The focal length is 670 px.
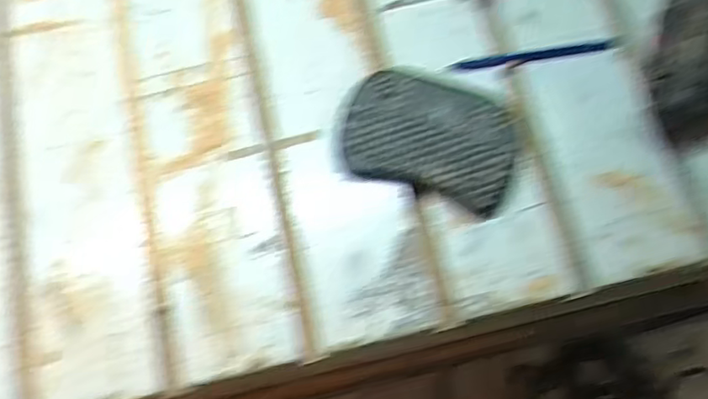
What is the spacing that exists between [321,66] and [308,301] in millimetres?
196

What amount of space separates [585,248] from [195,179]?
1.009ft

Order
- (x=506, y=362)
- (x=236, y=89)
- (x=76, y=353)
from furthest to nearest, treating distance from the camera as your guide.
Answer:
(x=506, y=362) → (x=236, y=89) → (x=76, y=353)

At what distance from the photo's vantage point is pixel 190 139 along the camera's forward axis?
54.4 centimetres

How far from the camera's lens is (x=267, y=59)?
0.565m

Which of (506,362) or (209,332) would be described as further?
(506,362)

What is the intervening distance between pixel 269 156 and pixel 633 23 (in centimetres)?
31.9

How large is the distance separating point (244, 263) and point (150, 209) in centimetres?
8.8

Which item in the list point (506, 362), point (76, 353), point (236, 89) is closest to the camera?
point (76, 353)

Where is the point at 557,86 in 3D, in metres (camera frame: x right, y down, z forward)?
(0.171, -0.095, 0.558)

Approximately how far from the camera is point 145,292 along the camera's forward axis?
507 mm

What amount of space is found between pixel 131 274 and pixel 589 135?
0.377 meters

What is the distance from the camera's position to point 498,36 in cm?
56.1

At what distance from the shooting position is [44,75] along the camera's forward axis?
564 mm

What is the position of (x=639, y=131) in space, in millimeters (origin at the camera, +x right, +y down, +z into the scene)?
(225, -53, 527)

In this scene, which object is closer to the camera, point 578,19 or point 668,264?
point 668,264

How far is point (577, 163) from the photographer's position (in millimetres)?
538

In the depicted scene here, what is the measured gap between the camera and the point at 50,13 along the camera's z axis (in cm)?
58.2

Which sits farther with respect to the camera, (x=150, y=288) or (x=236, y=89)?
(x=236, y=89)

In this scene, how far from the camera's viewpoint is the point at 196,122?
54.9 centimetres

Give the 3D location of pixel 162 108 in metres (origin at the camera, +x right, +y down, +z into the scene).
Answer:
(-0.159, -0.076, 0.553)

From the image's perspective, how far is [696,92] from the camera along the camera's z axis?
504mm

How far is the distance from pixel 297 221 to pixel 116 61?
0.701 ft
